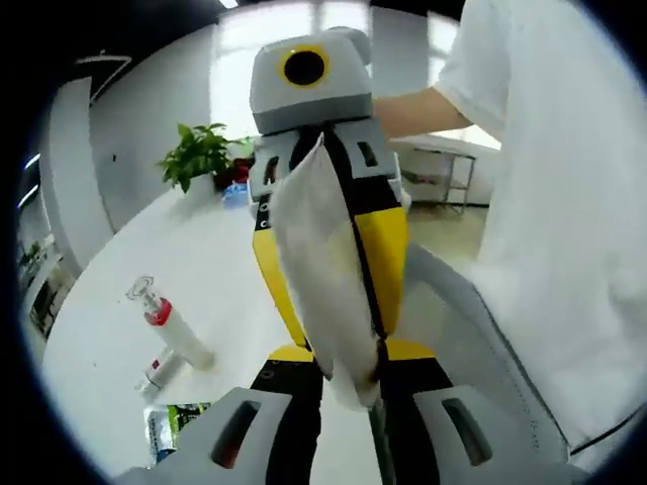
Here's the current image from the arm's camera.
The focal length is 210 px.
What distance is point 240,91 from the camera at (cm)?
151.8 cm
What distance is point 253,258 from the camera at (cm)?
47.1 cm
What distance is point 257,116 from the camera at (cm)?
10.8 cm
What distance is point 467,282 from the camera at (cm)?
19.7 cm
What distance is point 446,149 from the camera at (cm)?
191.1 cm
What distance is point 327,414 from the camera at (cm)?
20.9 cm
